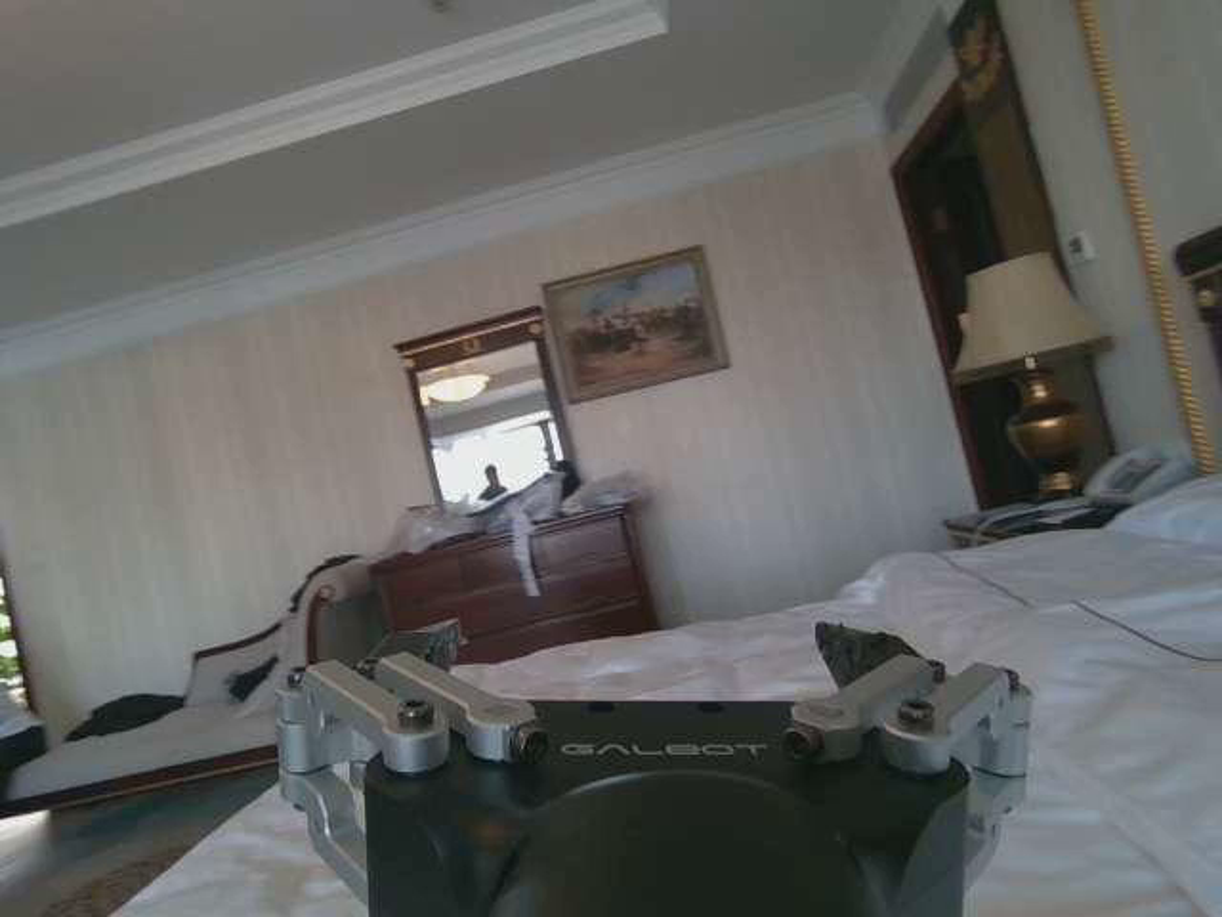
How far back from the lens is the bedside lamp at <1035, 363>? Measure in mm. 2202 millimeters
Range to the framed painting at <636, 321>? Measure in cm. 367.1 centimeters
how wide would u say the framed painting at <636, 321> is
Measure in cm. 82.2 centimeters
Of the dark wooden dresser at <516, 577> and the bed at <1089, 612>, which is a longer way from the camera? The dark wooden dresser
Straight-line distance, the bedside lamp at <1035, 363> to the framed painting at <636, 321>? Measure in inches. 74.3 inches
